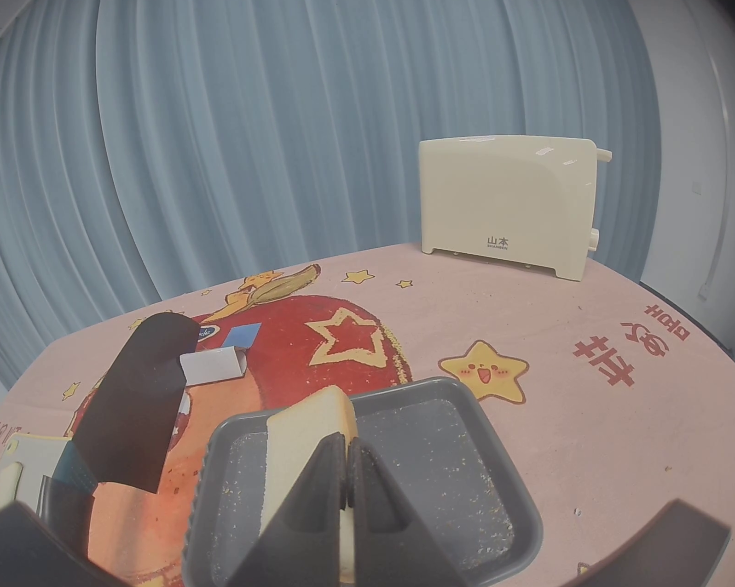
**Estimate how far from the lens the tray at (460, 479) is. Answer in inches.**
Approx. 3.4 inches

**Estimate how far from the lens the spot at pixel (462, 521) is. Answer in inches.**
Approx. 2.8 inches

**Estimate how far from the lens the spot at pixel (305, 293) is. Answer in inches.**
Approx. 11.6 inches

**Estimate how far from the lens the spot at pixel (341, 420) is. Answer in inches.**
Approx. 3.5 inches

**Estimate how far from the lens the spot at pixel (415, 142) is. Answer in inches.**
Approx. 31.4 inches

**Estimate how far from the lens the spot at pixel (240, 250) is. Answer in inches.**
Approx. 32.2 inches

**What depth does the camera see the spot at pixel (508, 172) at (inches)?**
Approx. 9.5 inches

